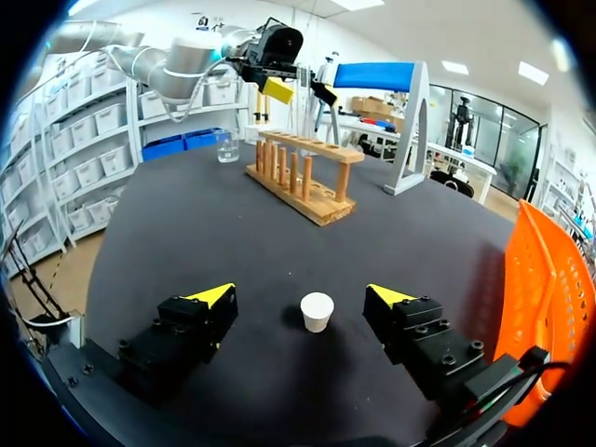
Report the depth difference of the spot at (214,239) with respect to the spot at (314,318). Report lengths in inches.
Something like 3.9 inches.

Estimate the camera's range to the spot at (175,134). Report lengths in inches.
The depth is 70.3 inches.

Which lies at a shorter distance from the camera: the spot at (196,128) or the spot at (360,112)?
The spot at (196,128) is nearer.

